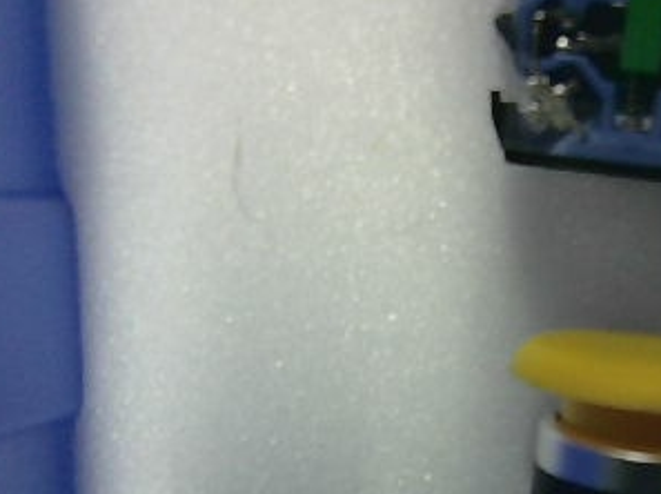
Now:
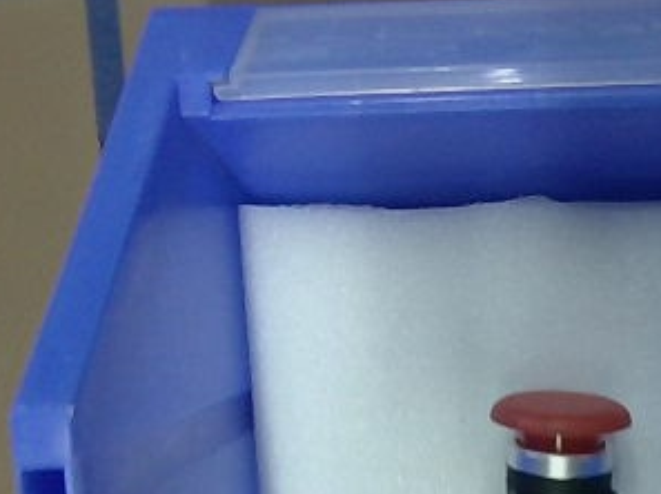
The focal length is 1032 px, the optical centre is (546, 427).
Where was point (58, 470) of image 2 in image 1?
out of view
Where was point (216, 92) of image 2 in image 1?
out of view
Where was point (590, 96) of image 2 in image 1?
out of view
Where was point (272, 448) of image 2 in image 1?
out of view
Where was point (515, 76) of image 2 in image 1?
out of view
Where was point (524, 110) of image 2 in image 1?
out of view
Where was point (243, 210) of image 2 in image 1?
out of view
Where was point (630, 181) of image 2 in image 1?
out of view
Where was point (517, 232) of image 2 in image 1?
out of view
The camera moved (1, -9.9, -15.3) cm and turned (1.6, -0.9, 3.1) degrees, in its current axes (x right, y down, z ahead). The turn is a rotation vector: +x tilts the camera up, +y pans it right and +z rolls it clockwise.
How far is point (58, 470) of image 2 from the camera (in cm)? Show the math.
Match in image 1: out of view, so can't triangulate
Depth ≈ 19.5 cm
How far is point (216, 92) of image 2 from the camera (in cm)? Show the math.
Match in image 1: out of view, so can't triangulate
Depth ≈ 25.4 cm
